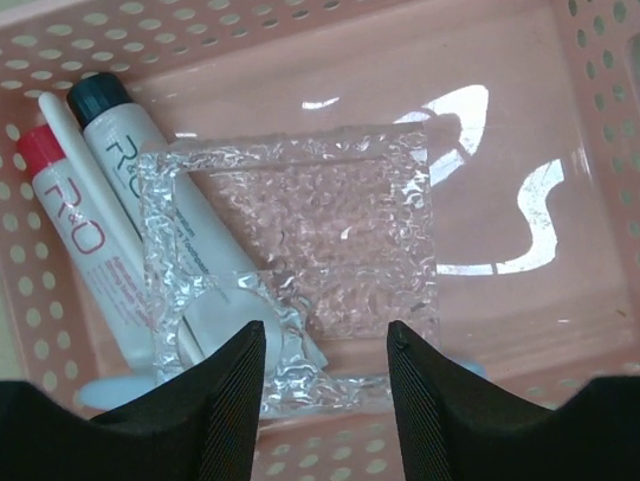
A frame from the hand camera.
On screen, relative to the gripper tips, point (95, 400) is lower.
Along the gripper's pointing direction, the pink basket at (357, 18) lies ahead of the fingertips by 0.16 m.
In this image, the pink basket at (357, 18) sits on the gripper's right.
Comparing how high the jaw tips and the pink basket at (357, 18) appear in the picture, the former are lower.
